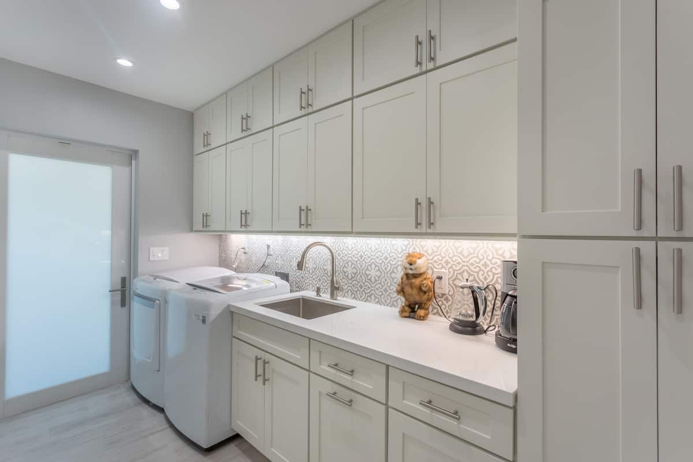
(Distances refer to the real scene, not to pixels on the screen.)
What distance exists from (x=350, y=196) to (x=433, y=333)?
0.81 meters

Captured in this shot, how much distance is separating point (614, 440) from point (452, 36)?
147 centimetres

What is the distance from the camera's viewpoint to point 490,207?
50.1 inches

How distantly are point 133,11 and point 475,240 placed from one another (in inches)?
83.8

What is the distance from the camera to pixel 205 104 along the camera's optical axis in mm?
2979

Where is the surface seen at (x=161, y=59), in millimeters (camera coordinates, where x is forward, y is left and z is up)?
(2195, 1261, 1175)

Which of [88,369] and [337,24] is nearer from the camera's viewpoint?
[337,24]

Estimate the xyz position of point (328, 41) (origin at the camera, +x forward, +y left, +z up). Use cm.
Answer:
(188, 10, 111)

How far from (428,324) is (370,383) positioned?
474mm

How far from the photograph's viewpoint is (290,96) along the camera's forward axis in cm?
211

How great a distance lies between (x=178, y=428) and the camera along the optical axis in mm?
2115

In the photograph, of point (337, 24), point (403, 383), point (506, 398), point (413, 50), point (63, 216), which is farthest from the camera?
point (63, 216)

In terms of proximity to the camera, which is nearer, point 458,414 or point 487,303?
point 458,414

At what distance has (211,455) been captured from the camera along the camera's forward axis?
6.37ft

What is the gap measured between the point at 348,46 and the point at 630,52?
1.35 m

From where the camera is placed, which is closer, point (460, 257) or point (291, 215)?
point (460, 257)

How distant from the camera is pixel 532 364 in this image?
0.88m

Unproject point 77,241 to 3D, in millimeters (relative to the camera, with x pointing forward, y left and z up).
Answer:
(2609, 2185, -87)

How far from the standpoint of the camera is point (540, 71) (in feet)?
2.86

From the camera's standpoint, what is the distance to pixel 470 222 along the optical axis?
132cm

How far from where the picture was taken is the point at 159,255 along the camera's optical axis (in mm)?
2924

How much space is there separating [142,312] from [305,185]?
5.56ft

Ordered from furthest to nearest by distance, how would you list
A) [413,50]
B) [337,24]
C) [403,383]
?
[337,24] > [413,50] > [403,383]
